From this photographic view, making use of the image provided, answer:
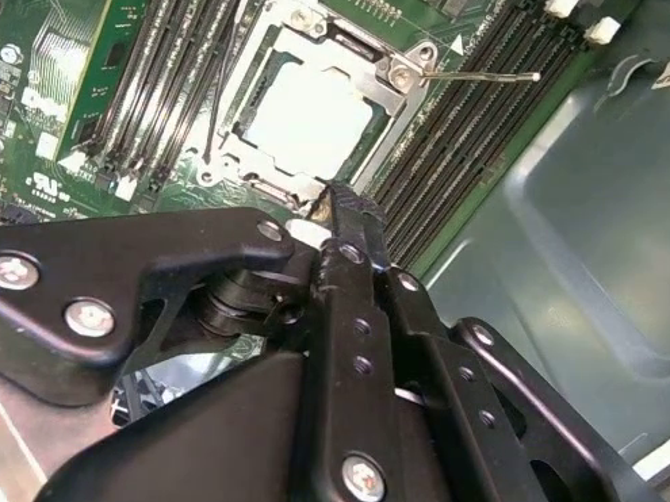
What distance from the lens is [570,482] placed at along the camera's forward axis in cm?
9.5

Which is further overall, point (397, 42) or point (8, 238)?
point (397, 42)

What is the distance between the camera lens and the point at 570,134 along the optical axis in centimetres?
22.8

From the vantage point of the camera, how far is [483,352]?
114mm

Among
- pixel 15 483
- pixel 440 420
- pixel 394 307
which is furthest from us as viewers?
pixel 394 307

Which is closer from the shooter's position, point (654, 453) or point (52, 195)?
point (654, 453)

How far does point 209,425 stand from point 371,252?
0.076 meters

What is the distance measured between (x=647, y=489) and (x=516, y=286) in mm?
124

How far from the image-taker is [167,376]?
327 millimetres

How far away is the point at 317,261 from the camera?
119 mm

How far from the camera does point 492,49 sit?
219 millimetres

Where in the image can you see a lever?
(486, 77)

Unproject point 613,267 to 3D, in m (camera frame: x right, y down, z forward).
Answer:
(0.090, 0.005, 0.176)

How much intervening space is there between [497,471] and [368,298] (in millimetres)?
43

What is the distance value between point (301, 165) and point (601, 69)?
0.426ft

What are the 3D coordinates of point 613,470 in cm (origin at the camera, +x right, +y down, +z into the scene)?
(4.8, 3.8, 9.4)

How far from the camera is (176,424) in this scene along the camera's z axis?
2.58 inches

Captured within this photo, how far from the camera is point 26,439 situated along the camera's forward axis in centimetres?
6.1
